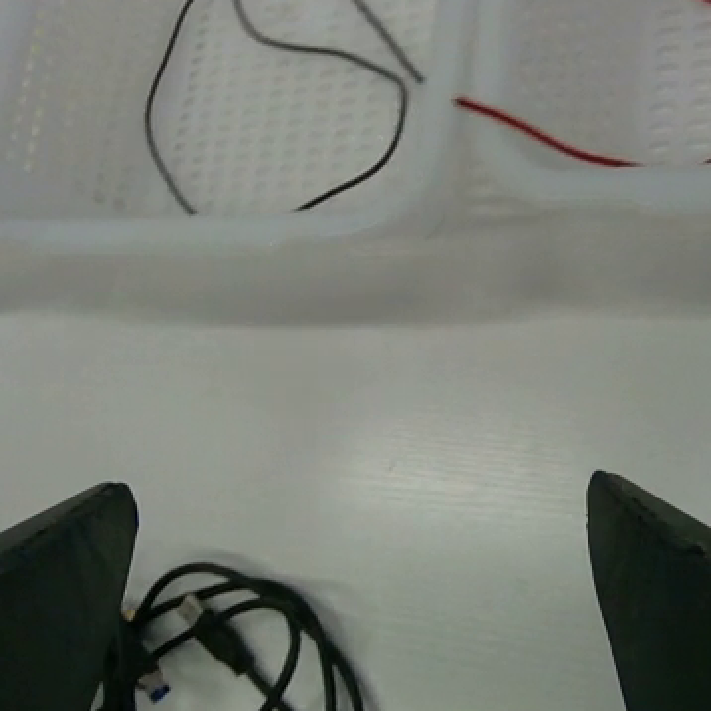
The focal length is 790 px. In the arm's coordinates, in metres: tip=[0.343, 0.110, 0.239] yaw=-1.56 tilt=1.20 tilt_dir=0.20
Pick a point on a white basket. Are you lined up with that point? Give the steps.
White basket: pixel (600, 54)
Spot straight below the gripper: (590, 564)
Error right in the image ~ 0.031 m
Error up in the image ~ 0.217 m
Image right, in the arm's axes = (cos(yaw), sin(yaw)) = (cos(-1.56), sin(-1.56)) = (0.011, -1.000)
Image up, in the arm's axes = (-sin(yaw), cos(yaw)) = (1.000, 0.011)
Move = error right * image right + error up * image up = 0.031 * (0.011, -1.000) + 0.217 * (1.000, 0.011) = (0.217, -0.029) m
New position = tip + move = (0.343, 0.110) + (0.217, -0.029) = (0.560, 0.081) m
Length of the move = sqrt(0.217**2 + (-0.029)**2) = 0.219 m
Lined up (within 0.02 m)? 0.219 >= 0.02, so no
